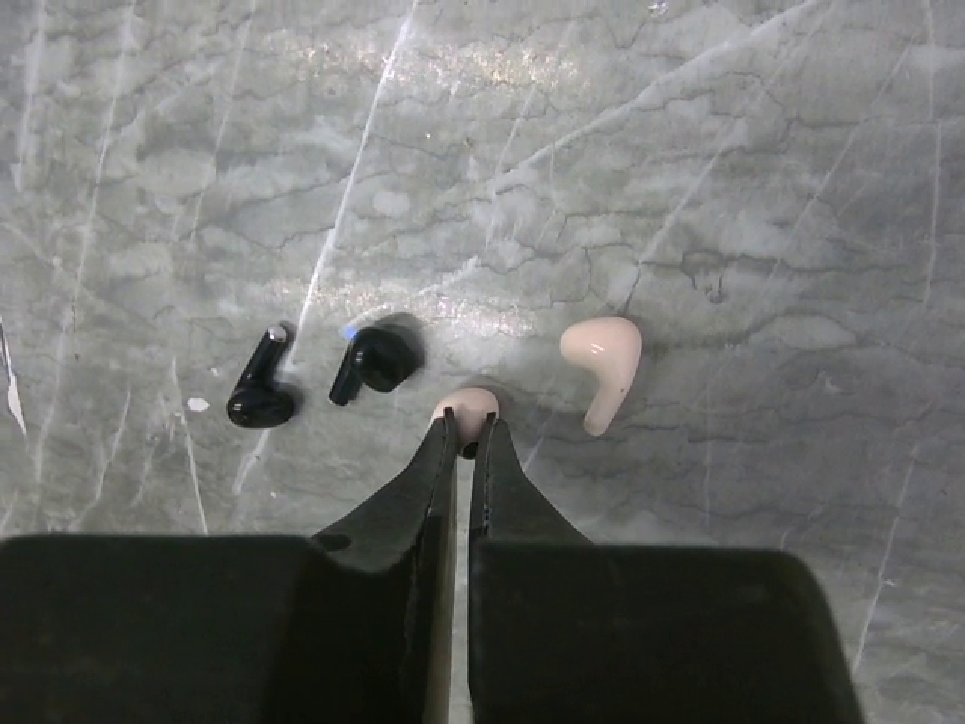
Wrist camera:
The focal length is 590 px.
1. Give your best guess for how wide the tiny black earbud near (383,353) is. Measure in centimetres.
1.7cm
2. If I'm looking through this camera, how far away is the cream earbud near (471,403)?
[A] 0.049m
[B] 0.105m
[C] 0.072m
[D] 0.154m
D
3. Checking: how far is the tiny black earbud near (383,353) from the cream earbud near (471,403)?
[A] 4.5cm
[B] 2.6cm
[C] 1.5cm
B
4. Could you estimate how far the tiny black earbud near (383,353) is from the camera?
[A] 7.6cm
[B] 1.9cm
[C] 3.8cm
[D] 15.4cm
D
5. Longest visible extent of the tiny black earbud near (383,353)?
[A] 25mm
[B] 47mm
A
